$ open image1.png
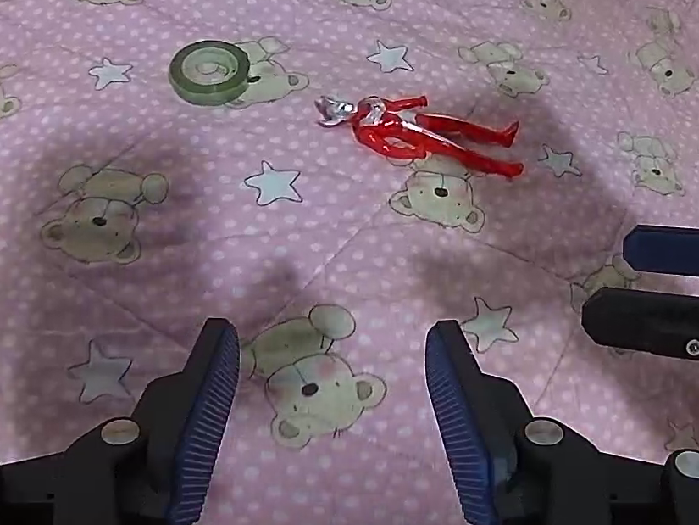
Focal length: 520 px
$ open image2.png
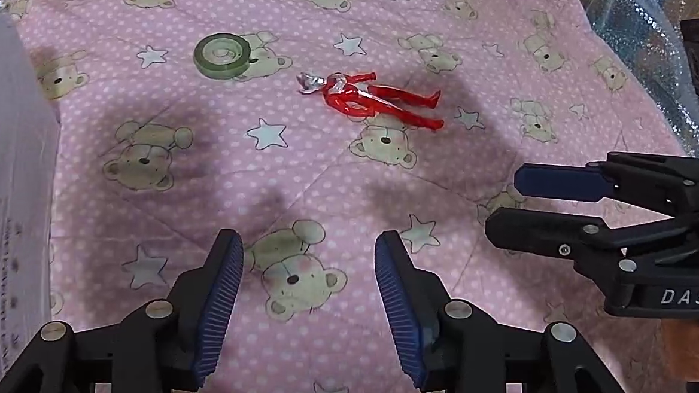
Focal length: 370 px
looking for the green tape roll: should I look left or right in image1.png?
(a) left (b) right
a
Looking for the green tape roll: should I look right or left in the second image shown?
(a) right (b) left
b
